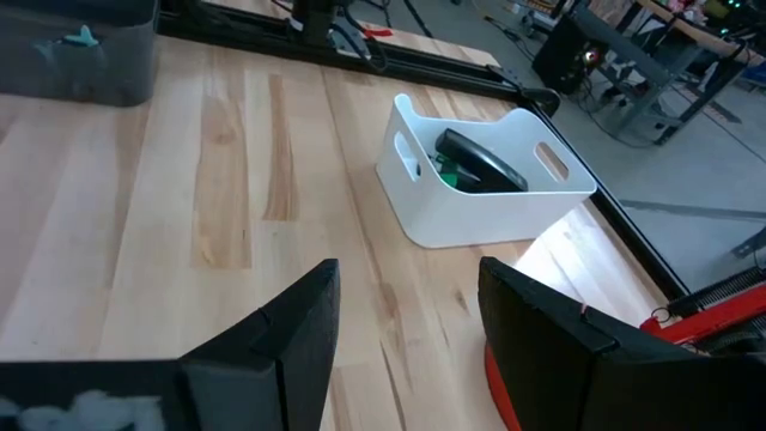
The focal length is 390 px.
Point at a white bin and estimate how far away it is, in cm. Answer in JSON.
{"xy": [450, 217], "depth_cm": 33.3}
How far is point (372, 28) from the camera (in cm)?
68.2
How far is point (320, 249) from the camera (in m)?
0.325
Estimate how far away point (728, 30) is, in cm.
274.3
